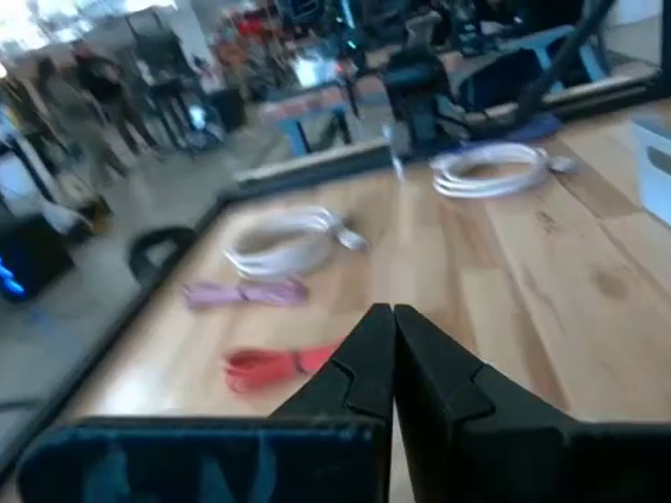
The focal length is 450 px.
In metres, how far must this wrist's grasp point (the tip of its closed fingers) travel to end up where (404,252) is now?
0.378

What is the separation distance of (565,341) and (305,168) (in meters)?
0.596

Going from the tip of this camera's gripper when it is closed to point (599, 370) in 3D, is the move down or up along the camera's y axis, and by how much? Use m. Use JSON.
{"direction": "down", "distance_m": 0.056}

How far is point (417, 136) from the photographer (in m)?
0.713

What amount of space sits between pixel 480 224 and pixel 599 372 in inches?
9.25

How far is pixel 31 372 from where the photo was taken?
2.363 metres

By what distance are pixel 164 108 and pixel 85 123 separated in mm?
782

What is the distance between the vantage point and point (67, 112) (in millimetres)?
4355

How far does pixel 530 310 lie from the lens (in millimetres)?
345

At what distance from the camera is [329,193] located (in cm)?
71.4

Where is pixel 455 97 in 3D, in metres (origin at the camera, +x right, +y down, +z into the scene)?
(0.191, -0.246, 0.715)

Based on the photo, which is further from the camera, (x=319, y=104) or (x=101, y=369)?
(x=319, y=104)

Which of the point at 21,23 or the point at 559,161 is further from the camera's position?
the point at 21,23

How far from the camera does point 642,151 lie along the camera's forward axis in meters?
0.385

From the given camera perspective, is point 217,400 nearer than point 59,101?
Yes

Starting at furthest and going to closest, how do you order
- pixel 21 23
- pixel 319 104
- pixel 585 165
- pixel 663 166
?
1. pixel 21 23
2. pixel 319 104
3. pixel 585 165
4. pixel 663 166

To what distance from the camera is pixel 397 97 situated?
69.1 centimetres

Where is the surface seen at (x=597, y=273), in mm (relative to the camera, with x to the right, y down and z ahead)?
(213, 18, 358)

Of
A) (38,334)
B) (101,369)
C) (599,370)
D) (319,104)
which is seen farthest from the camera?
(38,334)

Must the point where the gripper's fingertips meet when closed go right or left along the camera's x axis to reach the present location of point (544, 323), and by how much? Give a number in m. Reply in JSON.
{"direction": "right", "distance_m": 0.141}

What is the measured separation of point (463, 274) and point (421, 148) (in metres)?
0.350

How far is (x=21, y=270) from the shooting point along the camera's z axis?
3.187 m

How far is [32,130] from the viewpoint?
4.055 metres

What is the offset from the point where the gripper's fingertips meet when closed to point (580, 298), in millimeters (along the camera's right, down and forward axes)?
(175, 16, 231)

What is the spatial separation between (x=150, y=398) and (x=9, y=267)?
3393mm

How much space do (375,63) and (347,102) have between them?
1132mm

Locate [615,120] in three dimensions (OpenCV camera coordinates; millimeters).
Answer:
(399, -186, 624)
